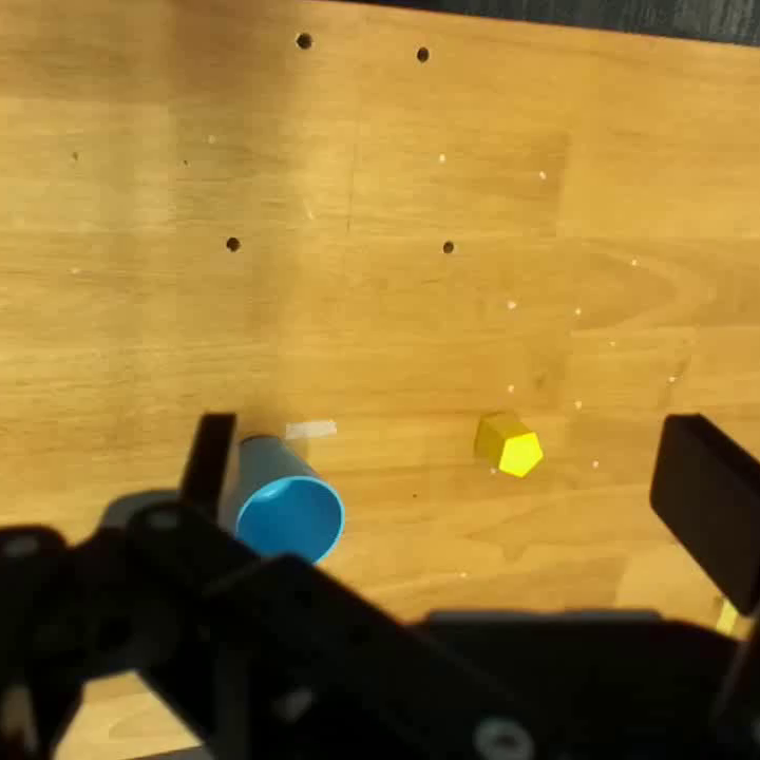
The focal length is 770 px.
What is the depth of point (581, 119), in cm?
56.4
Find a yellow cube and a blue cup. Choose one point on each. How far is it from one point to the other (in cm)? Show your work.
Yellow cube: pixel (506, 439), depth: about 62.7 cm
Blue cup: pixel (290, 526), depth: about 59.0 cm
Offset across the image: about 18.4 cm
Depth offset = 62.7 - 59.0 = 3.7 cm
Straight-line distance = sqrt(offset across the image^2 + depth offset^2) = sqrt(18.4^2 + 3.7^2) = 18.8 cm
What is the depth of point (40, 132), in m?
0.46
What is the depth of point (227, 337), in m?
0.55
